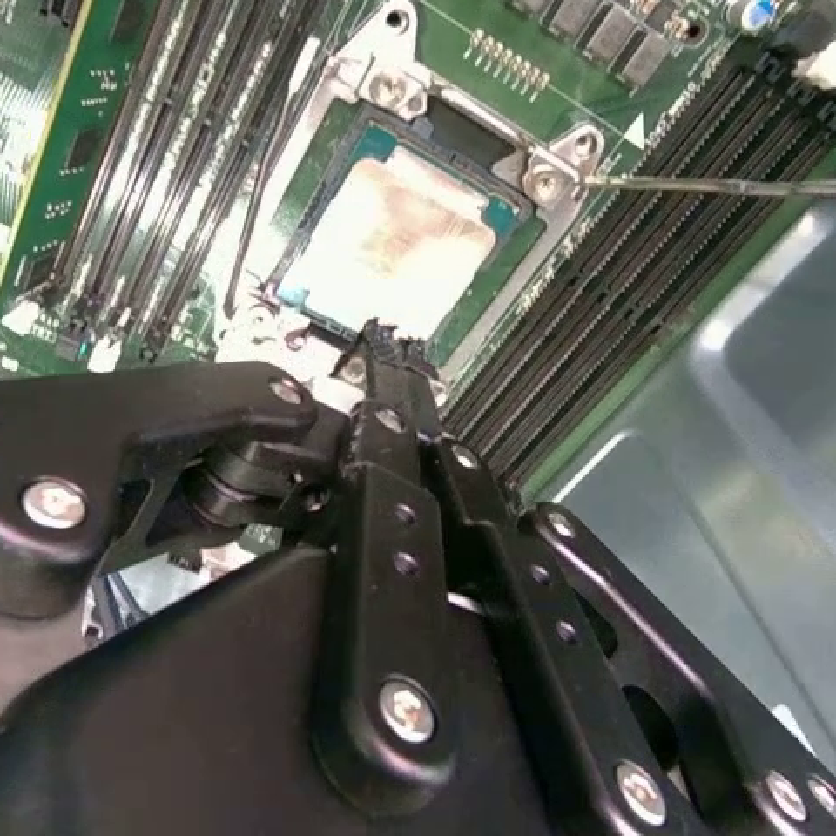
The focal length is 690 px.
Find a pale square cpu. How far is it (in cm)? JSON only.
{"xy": [392, 237], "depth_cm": 17.9}
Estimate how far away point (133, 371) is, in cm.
9.9
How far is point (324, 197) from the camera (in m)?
0.18
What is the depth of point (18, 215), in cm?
15.0
